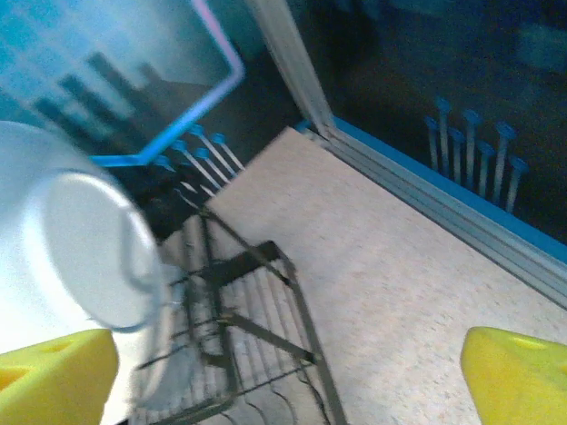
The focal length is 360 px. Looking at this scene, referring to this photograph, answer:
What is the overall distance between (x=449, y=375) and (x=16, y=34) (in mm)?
591

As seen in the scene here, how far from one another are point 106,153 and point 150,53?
154 millimetres

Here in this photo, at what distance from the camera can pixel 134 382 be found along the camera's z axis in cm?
21.5

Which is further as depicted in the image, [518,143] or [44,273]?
[518,143]

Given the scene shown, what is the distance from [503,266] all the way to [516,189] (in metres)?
0.092

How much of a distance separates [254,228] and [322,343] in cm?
21.6

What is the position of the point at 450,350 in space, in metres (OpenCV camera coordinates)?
(0.179, 0.149, 0.377)

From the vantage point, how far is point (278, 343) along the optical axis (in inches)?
12.00

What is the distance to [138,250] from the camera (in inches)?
10.45

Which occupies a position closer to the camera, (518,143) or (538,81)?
(538,81)

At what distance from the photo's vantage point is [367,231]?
0.491 metres

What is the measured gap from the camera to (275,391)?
41.3 centimetres

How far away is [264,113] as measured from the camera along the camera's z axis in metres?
0.617

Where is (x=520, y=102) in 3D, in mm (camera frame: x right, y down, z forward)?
(203, -95, 304)

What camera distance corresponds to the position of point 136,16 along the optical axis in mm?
436

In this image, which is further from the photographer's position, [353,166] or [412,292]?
[353,166]

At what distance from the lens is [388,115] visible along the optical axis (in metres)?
0.501
